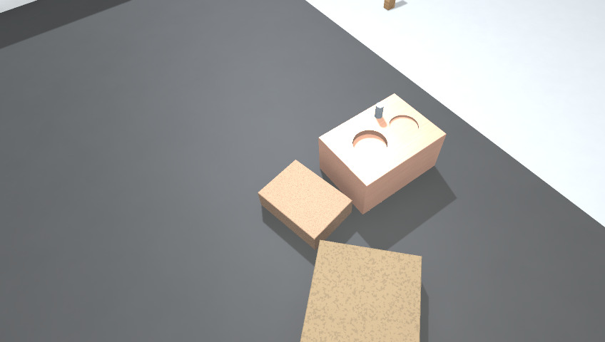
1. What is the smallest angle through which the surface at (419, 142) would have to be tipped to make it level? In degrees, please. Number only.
0
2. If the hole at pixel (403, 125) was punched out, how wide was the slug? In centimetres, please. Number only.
4
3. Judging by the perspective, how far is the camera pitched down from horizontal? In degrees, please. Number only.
54
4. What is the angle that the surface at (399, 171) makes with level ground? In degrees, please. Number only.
90
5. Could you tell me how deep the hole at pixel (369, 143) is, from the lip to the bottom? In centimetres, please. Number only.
1
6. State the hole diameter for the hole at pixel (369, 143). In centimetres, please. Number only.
5
